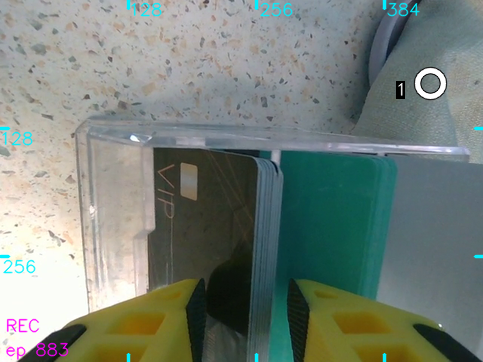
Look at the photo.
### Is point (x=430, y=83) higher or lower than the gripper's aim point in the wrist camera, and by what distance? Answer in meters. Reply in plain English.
A correction of 0.057m up.

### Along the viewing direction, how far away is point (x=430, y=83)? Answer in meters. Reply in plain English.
0.115m or so.

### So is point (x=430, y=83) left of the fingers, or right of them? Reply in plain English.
Hmm, right.

